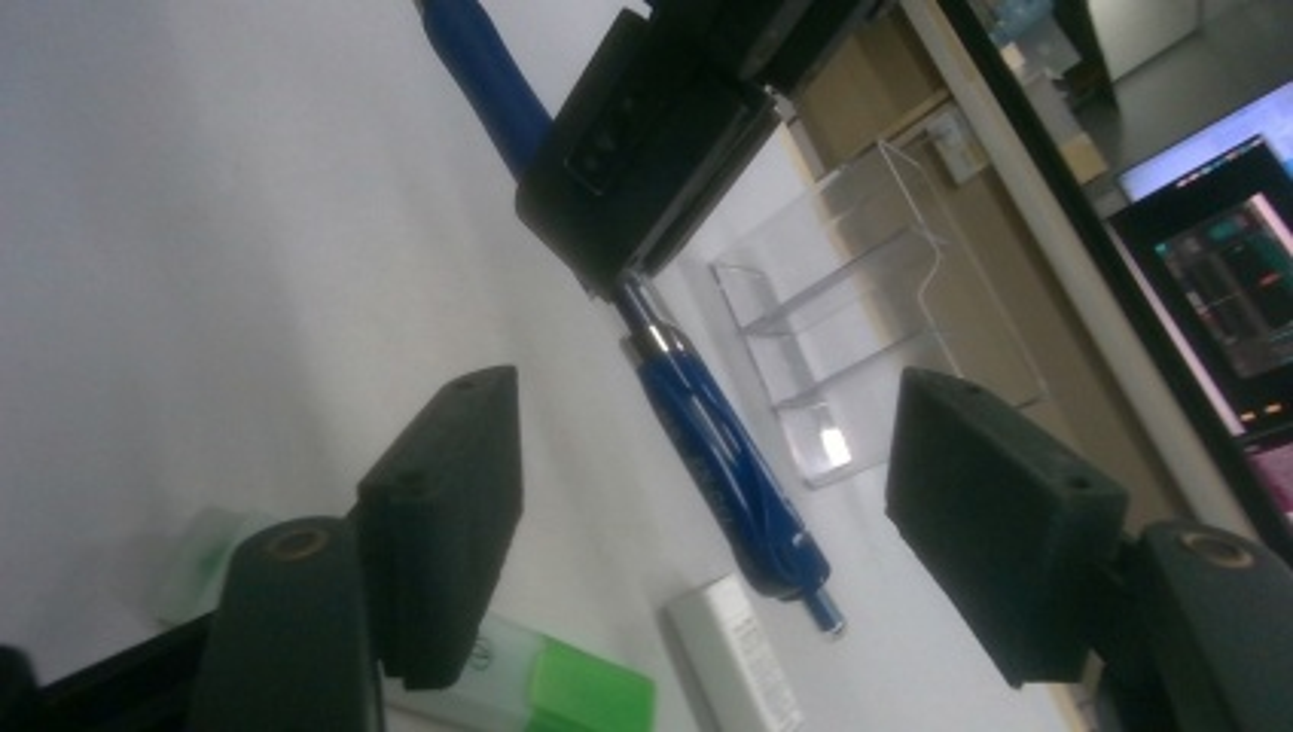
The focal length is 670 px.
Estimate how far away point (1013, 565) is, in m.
0.074
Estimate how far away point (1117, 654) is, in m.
0.065
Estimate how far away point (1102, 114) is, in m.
3.516
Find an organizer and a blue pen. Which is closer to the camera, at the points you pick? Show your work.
Organizer: pixel (858, 297), depth ≈ 29.1 cm
Blue pen: pixel (782, 562), depth ≈ 11.2 cm
Compare the depths: 11.2 < 29.1
Answer: blue pen
